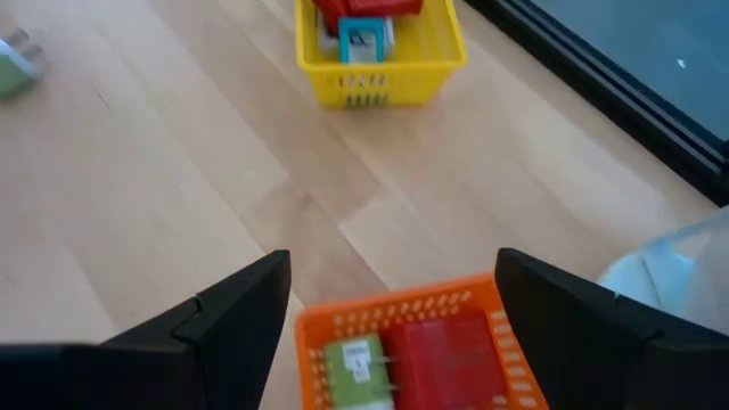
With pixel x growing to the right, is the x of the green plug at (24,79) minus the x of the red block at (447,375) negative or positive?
Negative.
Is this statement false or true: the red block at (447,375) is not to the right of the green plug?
False.
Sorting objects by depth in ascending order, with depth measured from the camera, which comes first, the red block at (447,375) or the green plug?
The red block.
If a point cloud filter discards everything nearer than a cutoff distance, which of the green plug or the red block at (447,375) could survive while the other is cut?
The green plug.
